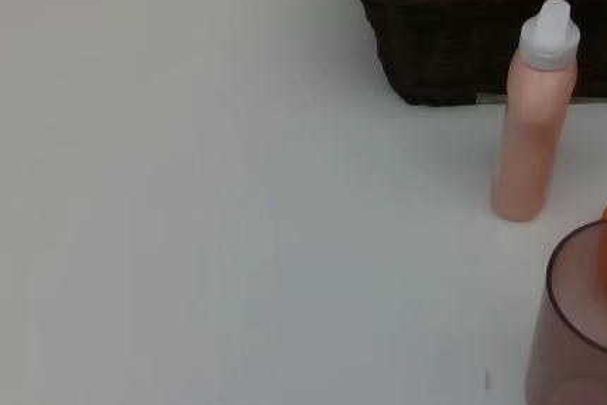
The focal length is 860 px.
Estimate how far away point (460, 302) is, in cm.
45.5
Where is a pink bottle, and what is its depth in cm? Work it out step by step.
Pixel: (544, 65)
Endpoints: (508, 106), (565, 114)
Apparent size = sqrt((565 - 508)^2 + (114 - 106)^2) = 58 px
Physical size ≈ 2.9 cm
Depth = focal length * physical size / apparent size = 860 * 2.9 / 58 = 43.0 cm
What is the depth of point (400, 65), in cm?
50.8
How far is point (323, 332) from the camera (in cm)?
44.4
